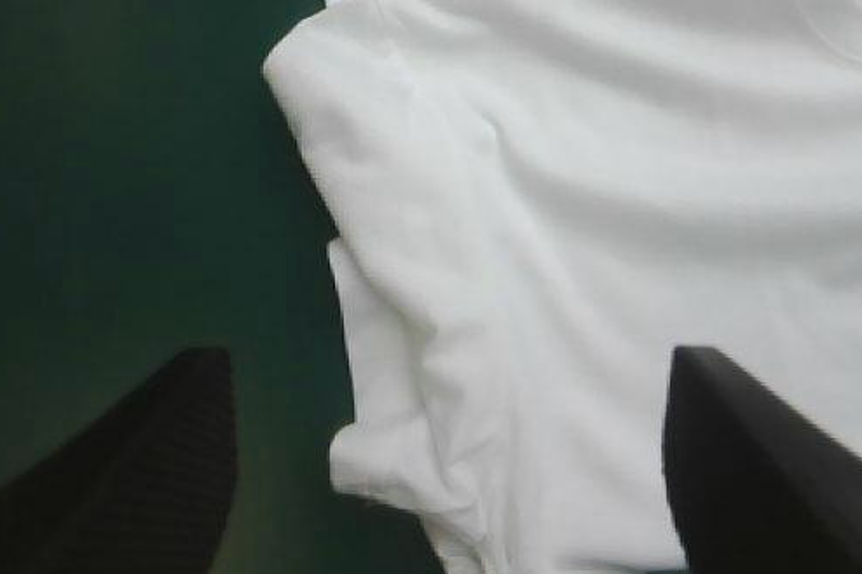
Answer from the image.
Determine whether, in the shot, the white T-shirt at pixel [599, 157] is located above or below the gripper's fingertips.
The white T-shirt at pixel [599, 157] appears above the gripper's fingertips in the shot.
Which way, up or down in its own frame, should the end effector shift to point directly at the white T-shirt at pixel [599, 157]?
Go down.
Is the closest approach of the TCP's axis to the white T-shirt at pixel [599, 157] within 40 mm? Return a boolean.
False
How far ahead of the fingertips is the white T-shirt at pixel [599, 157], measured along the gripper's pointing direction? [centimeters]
23.8 cm more.
